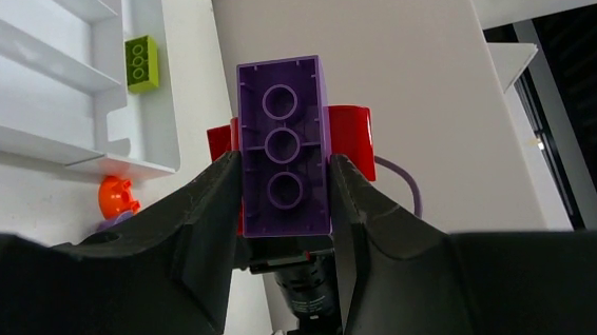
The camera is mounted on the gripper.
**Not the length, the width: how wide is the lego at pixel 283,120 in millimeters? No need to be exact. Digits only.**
32

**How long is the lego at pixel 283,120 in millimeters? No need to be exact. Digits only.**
64

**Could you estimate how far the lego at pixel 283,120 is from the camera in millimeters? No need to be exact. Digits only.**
152

